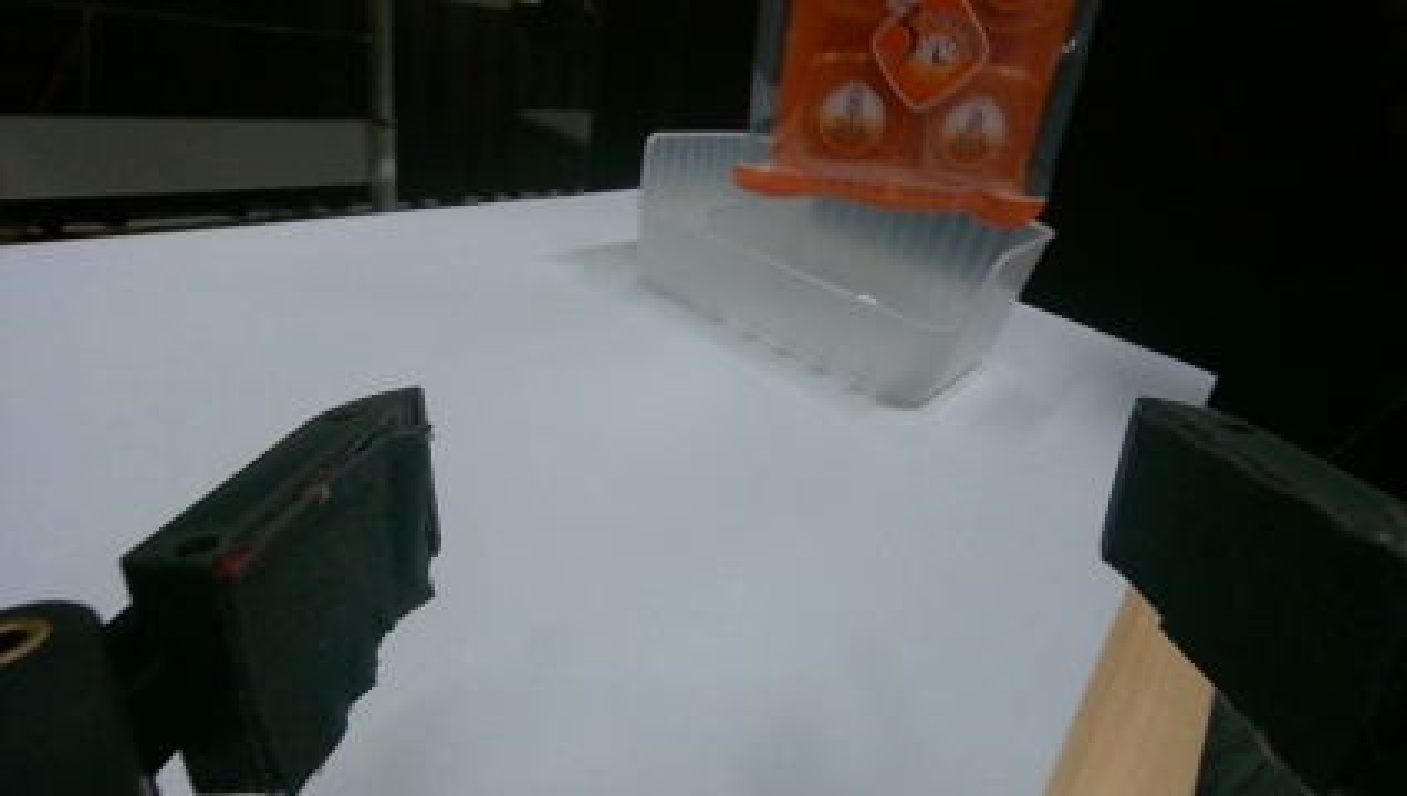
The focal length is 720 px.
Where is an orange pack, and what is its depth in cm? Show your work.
Location: (924, 91)
Edge pixels: (780, 77), (1066, 115)
Apparent size = √((1066 − 780)² + (115 − 77)²) = 289 px
Real size ≈ 14.9 cm
Depth = focal length × real size / apparent size = 720 × 14.9 / 289 = 37.1 cm
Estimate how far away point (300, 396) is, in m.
0.30
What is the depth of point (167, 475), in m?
0.25
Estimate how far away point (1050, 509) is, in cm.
33.4
